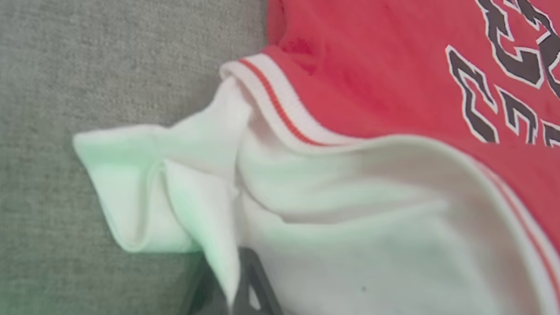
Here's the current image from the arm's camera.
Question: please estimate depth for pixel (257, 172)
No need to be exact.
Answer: 10 cm.

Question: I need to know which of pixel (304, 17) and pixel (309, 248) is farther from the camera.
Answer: Pixel (304, 17).

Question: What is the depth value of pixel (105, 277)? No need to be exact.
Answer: 8 cm from the camera.

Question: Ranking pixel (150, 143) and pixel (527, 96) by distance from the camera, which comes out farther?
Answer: That's pixel (527, 96).

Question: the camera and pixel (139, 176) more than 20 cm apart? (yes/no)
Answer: No

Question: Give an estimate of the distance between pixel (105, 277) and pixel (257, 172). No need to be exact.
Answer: 4 cm or so.

